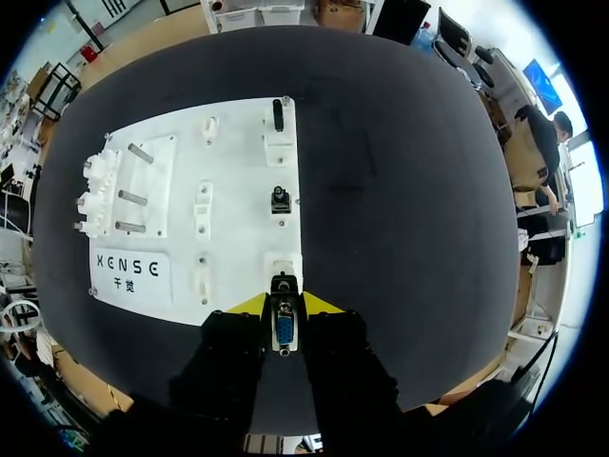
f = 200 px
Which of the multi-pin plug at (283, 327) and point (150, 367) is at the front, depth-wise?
The nearer one is the multi-pin plug at (283, 327).
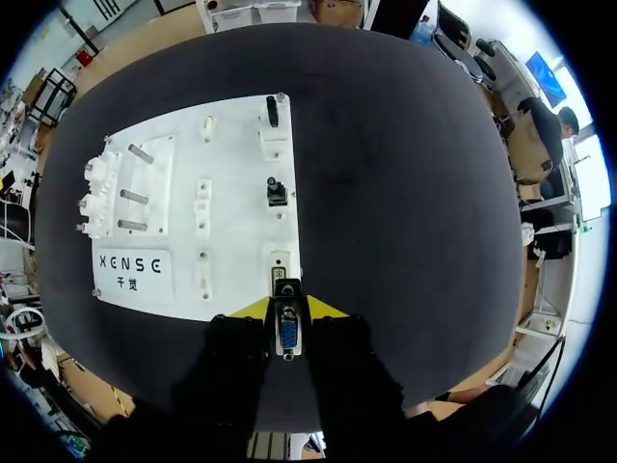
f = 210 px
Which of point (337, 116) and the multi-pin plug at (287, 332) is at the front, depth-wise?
The nearer one is the multi-pin plug at (287, 332).
